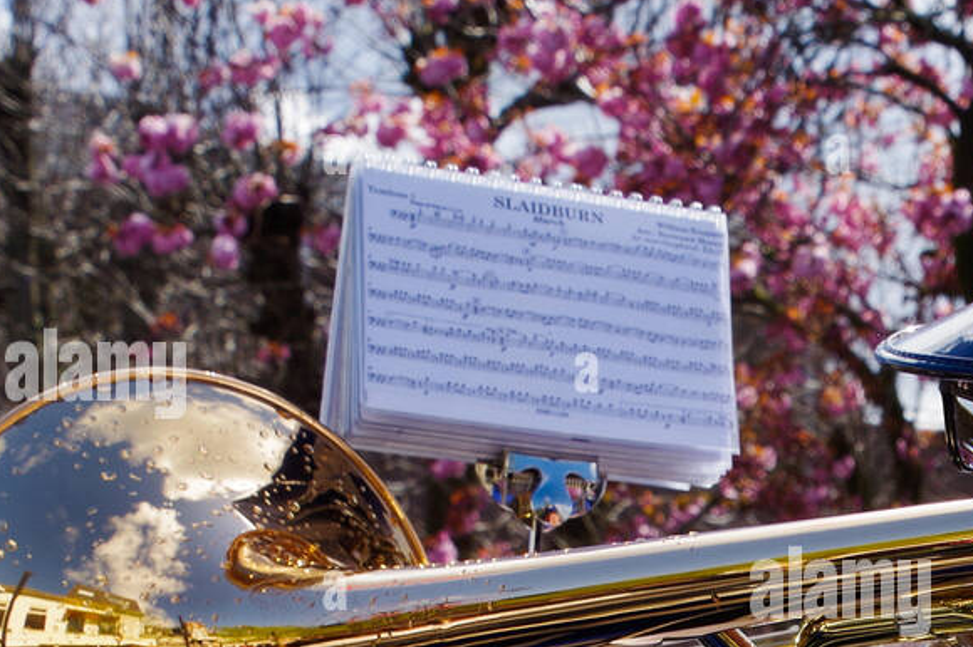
(1) How long is the sheet music physically (metres)?
Solution: approximately 0.18 m
